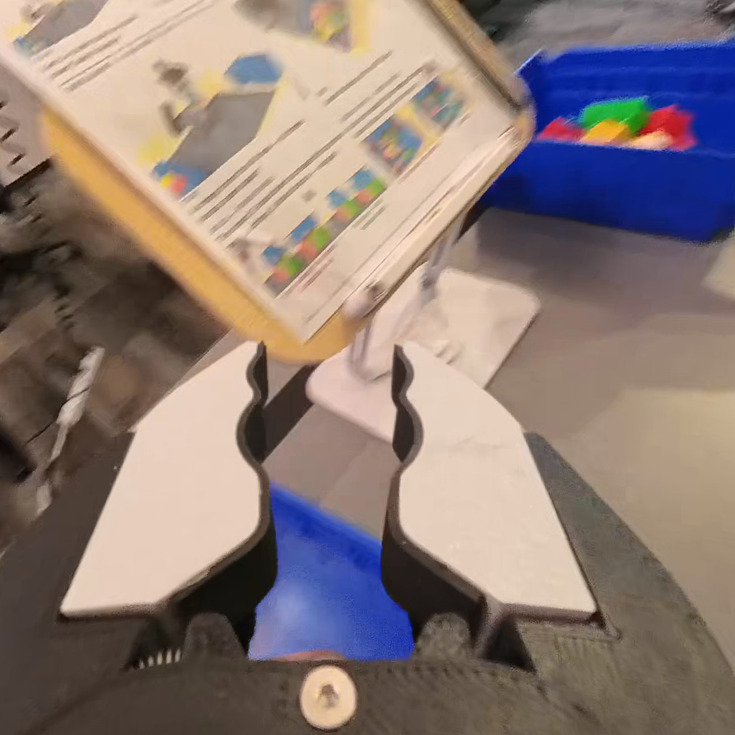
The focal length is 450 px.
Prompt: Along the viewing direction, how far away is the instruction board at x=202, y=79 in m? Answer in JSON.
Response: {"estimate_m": 0.290}

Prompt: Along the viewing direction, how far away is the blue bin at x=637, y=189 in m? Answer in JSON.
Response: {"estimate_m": 0.486}

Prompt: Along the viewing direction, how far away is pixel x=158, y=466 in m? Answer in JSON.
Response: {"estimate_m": 0.080}

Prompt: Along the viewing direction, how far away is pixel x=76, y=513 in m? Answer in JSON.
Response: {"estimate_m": 0.070}

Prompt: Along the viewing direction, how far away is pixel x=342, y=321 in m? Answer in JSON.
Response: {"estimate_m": 0.303}

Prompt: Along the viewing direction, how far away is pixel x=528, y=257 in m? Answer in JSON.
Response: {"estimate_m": 0.541}

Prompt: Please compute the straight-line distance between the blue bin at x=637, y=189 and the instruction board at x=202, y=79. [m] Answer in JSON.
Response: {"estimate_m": 0.424}

